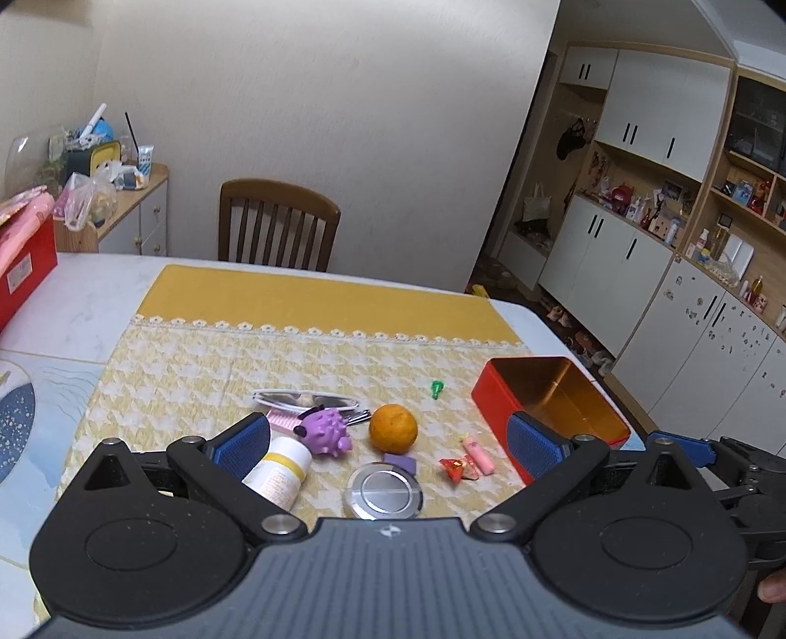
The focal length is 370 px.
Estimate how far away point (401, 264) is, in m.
1.521
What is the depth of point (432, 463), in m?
0.404
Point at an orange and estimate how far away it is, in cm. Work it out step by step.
Position in the image: (393, 428)
Endpoints: (388, 453), (398, 404)
Apparent size = sqrt((398 - 388)^2 + (453 - 404)^2) = 50 px
Real size ≈ 5.4 cm
Depth = focal length * real size / apparent size = 370 * 5.4 / 50 = 40.0 cm
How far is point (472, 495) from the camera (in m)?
0.374
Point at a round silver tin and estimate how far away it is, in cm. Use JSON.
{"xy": [384, 493], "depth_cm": 32.7}
